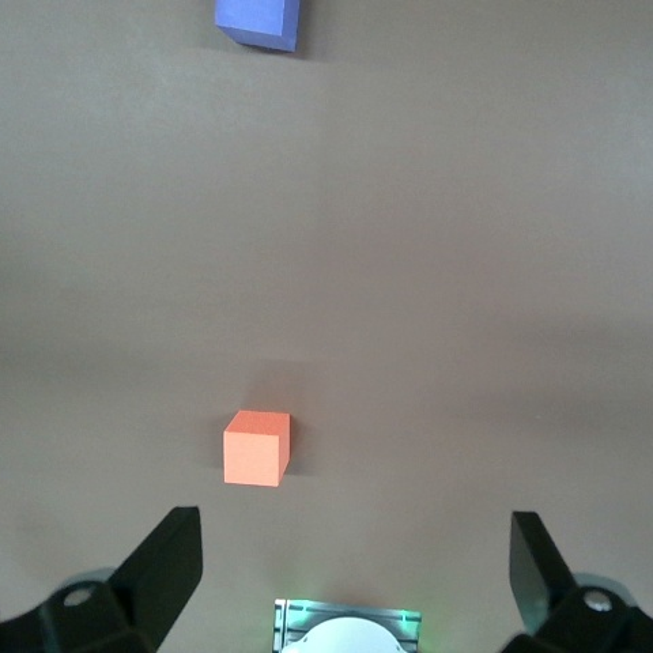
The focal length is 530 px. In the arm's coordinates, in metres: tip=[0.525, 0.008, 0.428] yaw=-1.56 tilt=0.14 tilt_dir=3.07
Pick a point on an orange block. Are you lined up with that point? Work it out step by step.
Orange block: pixel (256, 448)
Spot straight below the gripper: (385, 285)
Gap right in the picture ≈ -0.141 m
Gap up in the picture ≈ -0.166 m
Picture right, in the arm's axes = (cos(yaw), sin(yaw)) = (cos(-1.56), sin(-1.56)) = (0.011, -1.000)
Picture up, in the arm's axes = (-sin(yaw), cos(yaw)) = (1.000, 0.011)
Move = gap right * picture right + gap up * picture up = -0.141 * (0.011, -1.000) + (-0.166) * (1.000, 0.011) = (-0.168, 0.139) m
Target = tip + move = (0.525, 0.008) + (-0.168, 0.139) = (0.357, 0.147) m
Length of the move = sqrt((-0.168)^2 + 0.139^2) = 0.218 m
Lined up (within 0.02 m)? 0.218 >= 0.02, so no
